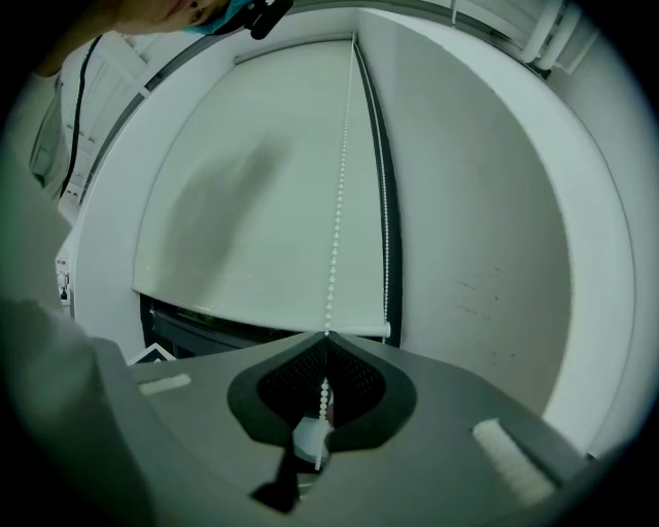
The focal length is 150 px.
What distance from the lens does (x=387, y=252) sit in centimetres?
25.0

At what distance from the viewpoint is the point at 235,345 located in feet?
0.969

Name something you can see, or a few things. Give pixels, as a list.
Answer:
- beads (335, 237)

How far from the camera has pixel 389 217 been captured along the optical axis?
0.257 metres

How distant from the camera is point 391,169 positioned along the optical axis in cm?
26.8

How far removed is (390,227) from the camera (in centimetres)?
25.4

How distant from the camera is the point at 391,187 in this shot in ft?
0.861

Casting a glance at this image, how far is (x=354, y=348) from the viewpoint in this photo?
0.260ft

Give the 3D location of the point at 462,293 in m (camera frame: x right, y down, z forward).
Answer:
(0.102, 0.026, 0.098)

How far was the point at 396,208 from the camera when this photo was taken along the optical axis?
256 millimetres

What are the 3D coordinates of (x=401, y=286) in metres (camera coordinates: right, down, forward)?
(0.115, 0.043, 0.240)
